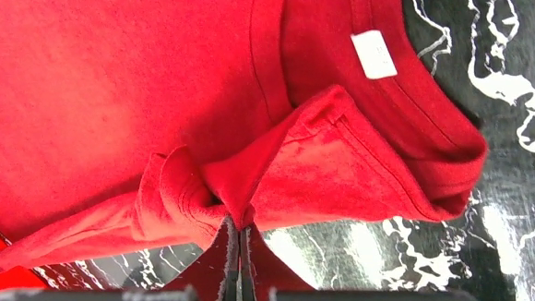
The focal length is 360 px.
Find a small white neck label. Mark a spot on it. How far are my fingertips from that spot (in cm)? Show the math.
Where the fingertips would meet: at (239, 224), depth ≈ 14.9 cm
Small white neck label: at (374, 54), depth ≈ 20.5 cm
Ahead = object depth − fingertip depth = 20.5 − 14.9 = 5.6 cm
Right of the fingertips ≈ 7.6 cm
Down from the fingertips ≈ -9.0 cm
Total distance = √(ahead² + right² + down²) = √(5.6² + 7.6² + (-9.0)²) = 13.0 cm
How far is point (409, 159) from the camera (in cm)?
22.9
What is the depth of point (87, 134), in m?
0.35
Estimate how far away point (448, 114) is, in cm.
20.8
